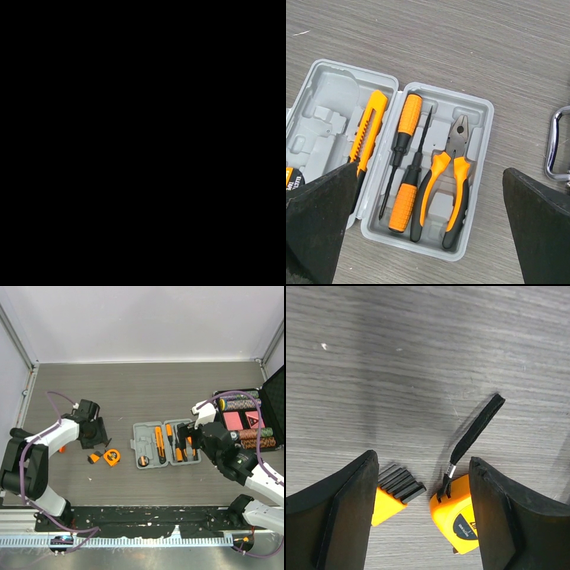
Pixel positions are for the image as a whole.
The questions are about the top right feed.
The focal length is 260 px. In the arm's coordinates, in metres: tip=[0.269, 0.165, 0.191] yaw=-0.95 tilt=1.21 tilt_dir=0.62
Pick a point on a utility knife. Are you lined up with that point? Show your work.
Utility knife: pixel (369, 121)
Going straight down, the gripper lands at: (429, 199)
Offset right in the picture ≈ -0.075 m
Offset up in the picture ≈ 0.096 m
Picture right, in the arm's axes = (cos(yaw), sin(yaw)) = (cos(-0.95), sin(-0.95)) = (0.582, -0.813)
Picture up, in the arm's axes = (-sin(yaw), cos(yaw)) = (0.813, 0.582)
Move = offset right · picture right + offset up · picture up = -0.075 · (0.582, -0.813) + 0.096 · (0.813, 0.582) = (0.034, 0.117) m
Goal = tip + move = (0.269, 0.165) + (0.034, 0.117) = (0.303, 0.282) m
Distance to move = √(0.034² + 0.117²) = 0.122 m
Lined up (within 0.02 m)? 0.122 ≥ 0.02, so no
